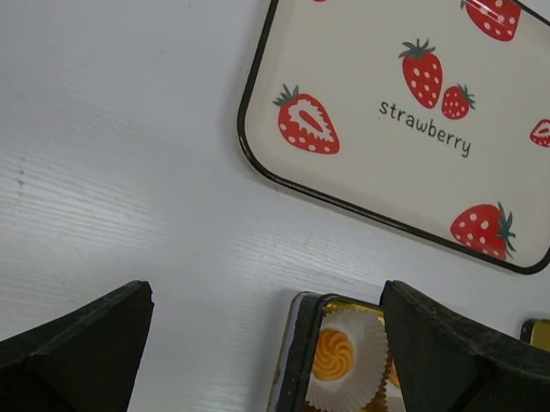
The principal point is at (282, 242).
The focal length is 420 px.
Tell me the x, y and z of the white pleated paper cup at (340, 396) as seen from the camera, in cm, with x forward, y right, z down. 34.1, 4.7, 12.4
